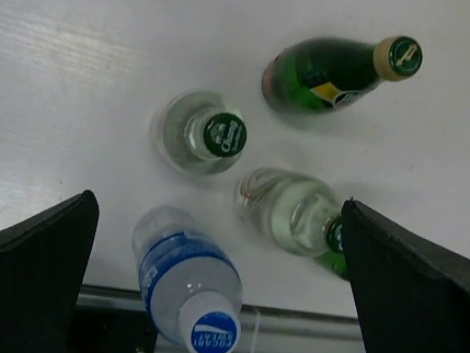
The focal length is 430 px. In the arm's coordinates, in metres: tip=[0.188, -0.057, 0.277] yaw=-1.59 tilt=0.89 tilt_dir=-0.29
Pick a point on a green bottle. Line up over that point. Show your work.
Green bottle: pixel (320, 75)
Spot straight below the gripper: (141, 163)
Gap right in the picture ~ 0.123 m
Gap up in the picture ~ 0.074 m
Picture right, in the arm's axes = (cos(yaw), sin(yaw)) = (cos(-1.59), sin(-1.59)) = (-0.019, -1.000)
Picture up, in the arm's axes = (-sin(yaw), cos(yaw)) = (1.000, -0.019)
Move = gap right * picture right + gap up * picture up = 0.123 * (-0.019, -1.000) + 0.074 * (1.000, -0.019) = (0.072, -0.124) m
New position = tip + move = (0.188, -0.057) + (0.072, -0.124) = (0.260, -0.181) m
Distance to move = sqrt(0.072**2 + (-0.124)**2) = 0.143 m
Lined up before the move (within 0.02 m)? 0.143 >= 0.02, so no
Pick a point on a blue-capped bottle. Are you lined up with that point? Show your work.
Blue-capped bottle: pixel (188, 279)
Spot straight below the gripper: (141, 163)
Gap right in the picture ~ 0.011 m
Gap up in the picture ~ -0.059 m
Picture right, in the arm's axes = (cos(yaw), sin(yaw)) = (cos(-1.59), sin(-1.59)) = (-0.019, -1.000)
Picture up, in the arm's axes = (-sin(yaw), cos(yaw)) = (1.000, -0.019)
Move = gap right * picture right + gap up * picture up = 0.011 * (-0.019, -1.000) + (-0.059) * (1.000, -0.019) = (-0.059, -0.010) m
New position = tip + move = (0.188, -0.057) + (-0.059, -0.010) = (0.129, -0.067) m
Distance to move = sqrt((-0.059)**2 + (-0.010)**2) = 0.060 m
Lined up (within 0.02 m)? 0.060 >= 0.02, so no
